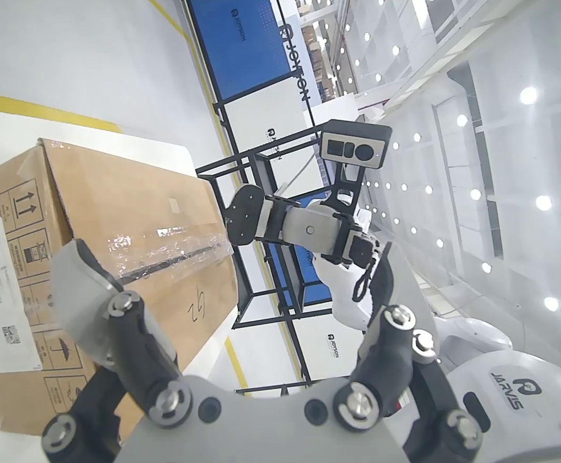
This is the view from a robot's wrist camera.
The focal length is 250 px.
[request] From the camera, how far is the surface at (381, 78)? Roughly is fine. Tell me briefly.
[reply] The surface at (381, 78) has a depth from the camera of 521 centimetres.
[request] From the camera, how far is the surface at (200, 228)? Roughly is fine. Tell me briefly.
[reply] The surface at (200, 228) has a depth from the camera of 38 centimetres.
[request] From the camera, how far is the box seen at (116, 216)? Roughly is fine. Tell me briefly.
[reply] The box seen at (116, 216) has a depth from the camera of 21 centimetres.
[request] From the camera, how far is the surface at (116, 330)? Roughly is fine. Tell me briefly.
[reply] The surface at (116, 330) has a depth from the camera of 7 centimetres.
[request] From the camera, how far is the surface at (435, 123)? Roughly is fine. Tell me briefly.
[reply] The surface at (435, 123) has a depth from the camera of 501 centimetres.
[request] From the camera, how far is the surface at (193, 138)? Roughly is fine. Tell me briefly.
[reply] The surface at (193, 138) has a depth from the camera of 224 centimetres.
